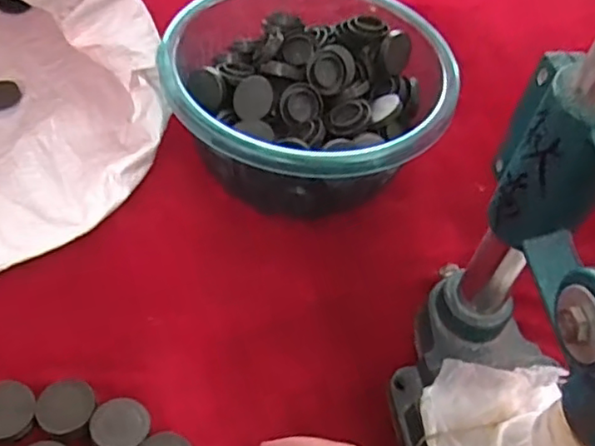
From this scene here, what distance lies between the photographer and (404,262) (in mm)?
453

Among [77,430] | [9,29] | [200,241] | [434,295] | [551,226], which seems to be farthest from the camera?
[9,29]

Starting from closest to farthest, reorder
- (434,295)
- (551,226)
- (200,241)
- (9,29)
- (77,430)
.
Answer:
(551,226), (77,430), (434,295), (200,241), (9,29)

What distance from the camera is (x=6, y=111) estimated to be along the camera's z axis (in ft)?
1.658

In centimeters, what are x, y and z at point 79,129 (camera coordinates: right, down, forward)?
(-17.7, -7.6, 49.6)

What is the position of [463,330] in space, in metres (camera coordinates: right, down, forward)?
(0.103, 0.067, 0.386)

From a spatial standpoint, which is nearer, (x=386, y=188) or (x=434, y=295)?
(x=434, y=295)

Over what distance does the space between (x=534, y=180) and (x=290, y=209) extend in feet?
0.662

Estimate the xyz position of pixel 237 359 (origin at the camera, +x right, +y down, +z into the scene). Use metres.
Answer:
(-0.039, 0.088, 0.396)

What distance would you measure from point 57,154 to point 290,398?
26.0 cm

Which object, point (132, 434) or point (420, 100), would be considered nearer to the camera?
point (132, 434)

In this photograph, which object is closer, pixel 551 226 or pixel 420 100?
pixel 551 226

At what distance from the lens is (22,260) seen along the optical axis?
41.2 cm

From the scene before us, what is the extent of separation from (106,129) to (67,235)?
116 mm

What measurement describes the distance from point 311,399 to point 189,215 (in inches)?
6.41

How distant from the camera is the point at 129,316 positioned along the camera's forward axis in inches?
15.95

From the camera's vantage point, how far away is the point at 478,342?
38.4 cm

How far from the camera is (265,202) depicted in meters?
0.453

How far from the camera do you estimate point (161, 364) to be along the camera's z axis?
390mm

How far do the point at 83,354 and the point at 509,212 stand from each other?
0.878 ft

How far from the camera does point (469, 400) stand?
0.350 meters

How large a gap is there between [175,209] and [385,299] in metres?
0.167

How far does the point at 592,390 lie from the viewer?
0.793 feet
